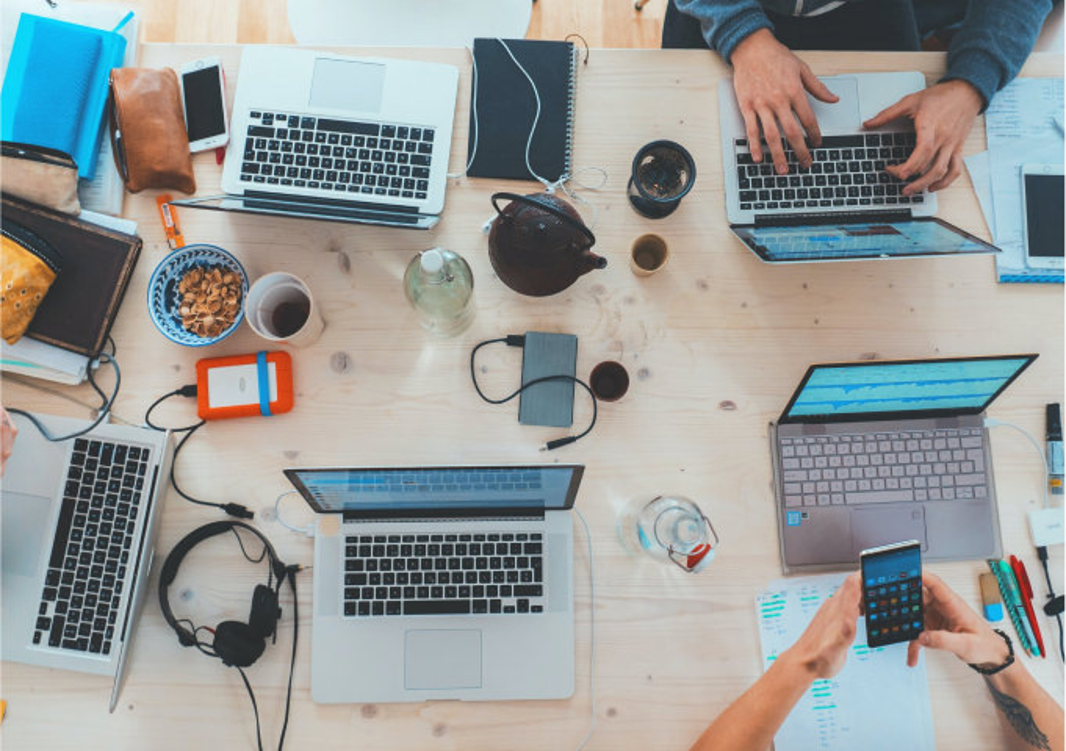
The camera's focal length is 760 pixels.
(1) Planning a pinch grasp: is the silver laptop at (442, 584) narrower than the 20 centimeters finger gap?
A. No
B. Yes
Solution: A.
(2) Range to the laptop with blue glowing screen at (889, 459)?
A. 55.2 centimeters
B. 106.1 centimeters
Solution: B.
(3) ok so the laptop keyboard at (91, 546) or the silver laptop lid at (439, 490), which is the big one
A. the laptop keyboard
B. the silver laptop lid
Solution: B.
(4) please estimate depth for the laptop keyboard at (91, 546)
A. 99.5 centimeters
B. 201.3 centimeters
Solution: A.
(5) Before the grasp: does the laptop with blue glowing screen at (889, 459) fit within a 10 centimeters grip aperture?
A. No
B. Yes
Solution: A.
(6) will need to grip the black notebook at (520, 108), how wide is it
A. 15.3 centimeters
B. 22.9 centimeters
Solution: A.
